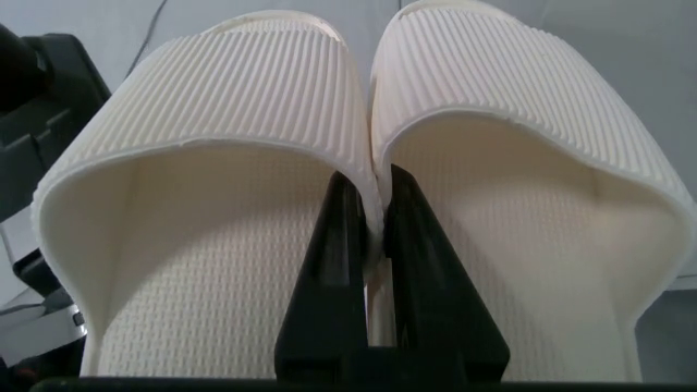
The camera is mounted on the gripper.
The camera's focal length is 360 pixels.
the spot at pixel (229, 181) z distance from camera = 5.7 in
